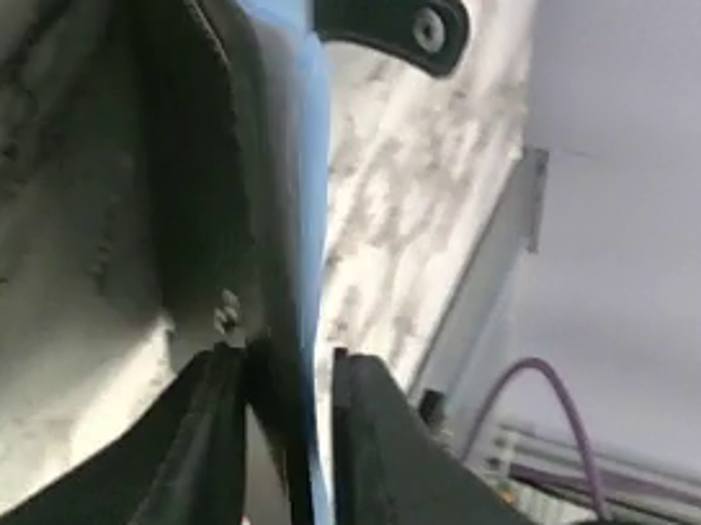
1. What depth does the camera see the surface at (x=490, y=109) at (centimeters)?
52.6cm
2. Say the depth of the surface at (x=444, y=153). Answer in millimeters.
448mm
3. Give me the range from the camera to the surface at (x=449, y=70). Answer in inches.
10.1in
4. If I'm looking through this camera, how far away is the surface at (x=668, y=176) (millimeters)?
655mm
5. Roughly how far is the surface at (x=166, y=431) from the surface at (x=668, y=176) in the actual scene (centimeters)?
59.6cm
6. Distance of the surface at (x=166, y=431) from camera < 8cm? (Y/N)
N
